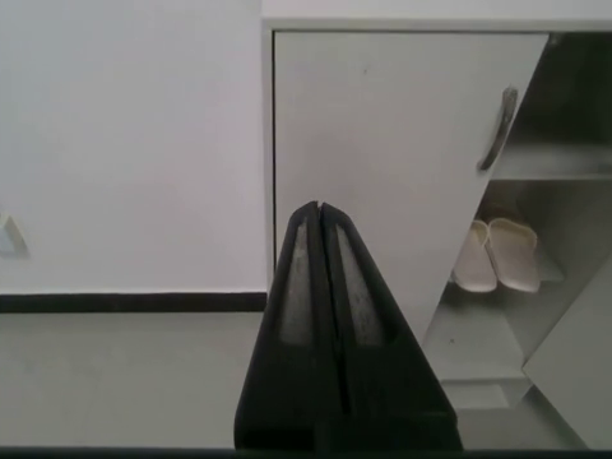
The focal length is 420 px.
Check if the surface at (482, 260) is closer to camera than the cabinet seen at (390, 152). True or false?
False.
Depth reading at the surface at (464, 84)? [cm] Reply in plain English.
The surface at (464, 84) is at a depth of 40.8 centimeters.
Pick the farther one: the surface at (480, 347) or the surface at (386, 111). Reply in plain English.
Of the pair the surface at (480, 347) and the surface at (386, 111), the one farther out is the surface at (480, 347).
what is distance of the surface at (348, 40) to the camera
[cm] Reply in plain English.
The surface at (348, 40) sits 36.8 centimeters from the camera.
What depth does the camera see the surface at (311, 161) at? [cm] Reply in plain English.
The camera sees the surface at (311, 161) at a depth of 44.7 centimeters.
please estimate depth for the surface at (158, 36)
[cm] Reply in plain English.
The z-distance from the camera to the surface at (158, 36) is 62.2 centimeters.
